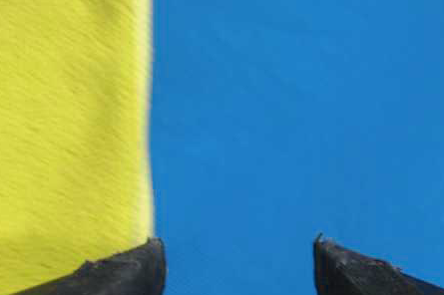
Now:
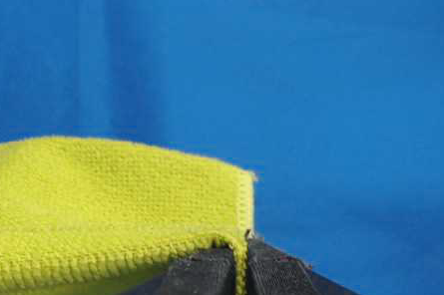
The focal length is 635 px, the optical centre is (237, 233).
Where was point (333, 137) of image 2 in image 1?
out of view
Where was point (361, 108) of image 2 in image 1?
out of view
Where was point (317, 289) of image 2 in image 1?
on the gripper
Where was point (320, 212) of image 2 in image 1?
out of view
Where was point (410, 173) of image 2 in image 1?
out of view
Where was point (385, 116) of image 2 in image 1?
out of view
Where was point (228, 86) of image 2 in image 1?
out of view
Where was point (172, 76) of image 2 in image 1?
out of view
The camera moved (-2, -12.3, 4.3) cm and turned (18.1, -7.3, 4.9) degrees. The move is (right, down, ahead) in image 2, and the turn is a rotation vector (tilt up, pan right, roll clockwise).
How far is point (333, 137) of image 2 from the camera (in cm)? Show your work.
Match in image 1: out of view, so can't triangulate
Estimated depth ≈ 28.1 cm
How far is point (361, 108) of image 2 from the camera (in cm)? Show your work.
Match in image 1: out of view, so can't triangulate
Estimated depth ≈ 28.9 cm
